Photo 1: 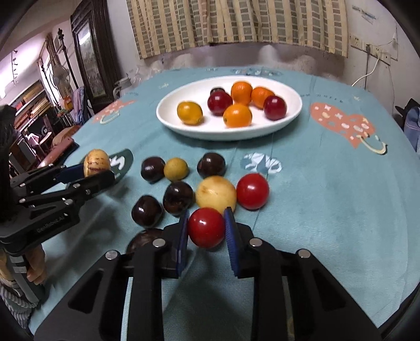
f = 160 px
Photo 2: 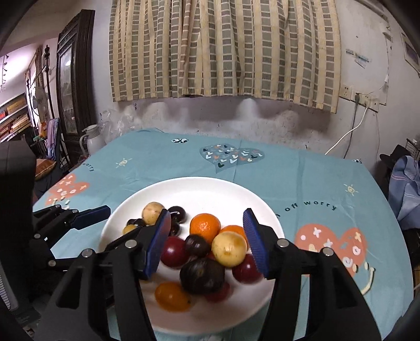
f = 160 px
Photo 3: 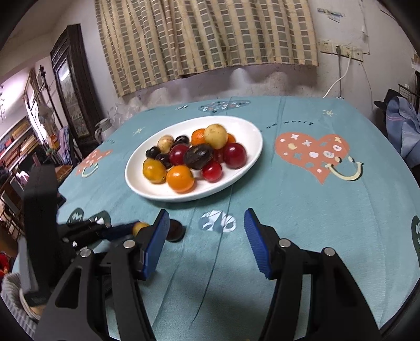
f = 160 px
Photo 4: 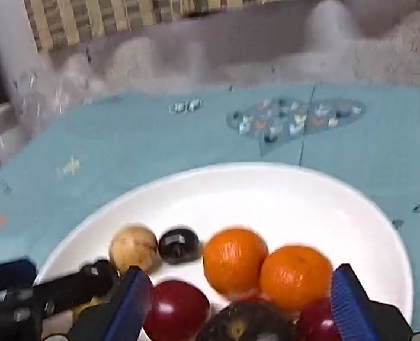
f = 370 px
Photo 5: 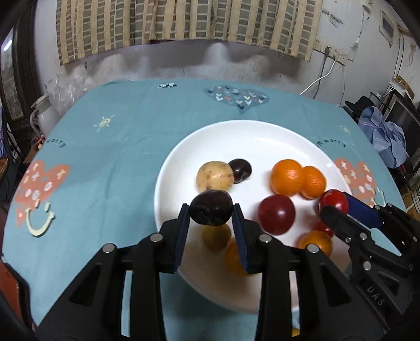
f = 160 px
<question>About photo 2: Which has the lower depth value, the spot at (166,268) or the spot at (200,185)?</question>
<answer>spot at (166,268)</answer>
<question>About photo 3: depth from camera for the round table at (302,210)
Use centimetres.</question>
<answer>16.7</answer>
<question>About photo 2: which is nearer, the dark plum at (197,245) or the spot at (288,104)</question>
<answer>dark plum at (197,245)</answer>
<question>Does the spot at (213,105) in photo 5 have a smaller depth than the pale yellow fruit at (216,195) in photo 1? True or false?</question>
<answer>false</answer>
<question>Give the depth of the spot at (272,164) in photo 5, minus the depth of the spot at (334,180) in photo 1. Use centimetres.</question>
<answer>8.4</answer>
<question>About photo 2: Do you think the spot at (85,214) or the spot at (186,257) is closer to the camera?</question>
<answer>spot at (85,214)</answer>
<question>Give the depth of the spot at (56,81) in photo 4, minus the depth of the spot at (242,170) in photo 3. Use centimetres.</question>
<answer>94.5</answer>
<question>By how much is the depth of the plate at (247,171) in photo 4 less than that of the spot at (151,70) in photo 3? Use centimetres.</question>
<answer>62.9</answer>
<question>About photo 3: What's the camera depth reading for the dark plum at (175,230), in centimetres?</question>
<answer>17.2</answer>
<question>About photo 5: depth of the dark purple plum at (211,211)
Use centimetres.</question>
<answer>10.8</answer>
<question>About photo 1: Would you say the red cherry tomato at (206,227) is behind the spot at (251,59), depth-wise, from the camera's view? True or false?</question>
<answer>false</answer>
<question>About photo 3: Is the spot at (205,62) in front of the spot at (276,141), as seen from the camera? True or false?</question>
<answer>false</answer>
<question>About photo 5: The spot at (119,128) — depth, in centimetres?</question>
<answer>25.2</answer>
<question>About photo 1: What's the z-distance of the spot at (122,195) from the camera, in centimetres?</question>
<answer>17.9</answer>
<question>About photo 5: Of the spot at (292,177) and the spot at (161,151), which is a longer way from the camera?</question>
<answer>spot at (161,151)</answer>
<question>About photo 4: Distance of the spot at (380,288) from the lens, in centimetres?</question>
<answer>18.9</answer>
